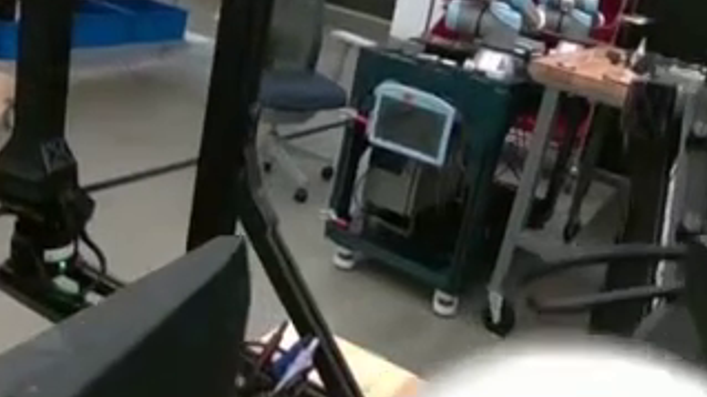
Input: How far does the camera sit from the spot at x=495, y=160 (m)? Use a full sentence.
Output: From where the picture was taken, the spot at x=495, y=160 is about 2.4 m away.
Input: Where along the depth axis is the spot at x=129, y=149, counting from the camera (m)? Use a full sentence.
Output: The spot at x=129, y=149 lies at roughly 3.4 m from the camera.
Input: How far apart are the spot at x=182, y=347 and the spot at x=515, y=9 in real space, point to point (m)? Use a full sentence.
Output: Going straight from the spot at x=182, y=347 to the spot at x=515, y=9 covers 2.5 m.
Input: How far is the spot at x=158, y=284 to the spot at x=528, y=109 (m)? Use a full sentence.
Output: As the crow flies, the spot at x=158, y=284 to the spot at x=528, y=109 is 2.6 m.
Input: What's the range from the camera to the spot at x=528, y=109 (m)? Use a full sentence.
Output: The range from the camera to the spot at x=528, y=109 is 2.5 m.
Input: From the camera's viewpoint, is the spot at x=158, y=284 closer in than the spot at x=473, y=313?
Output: yes
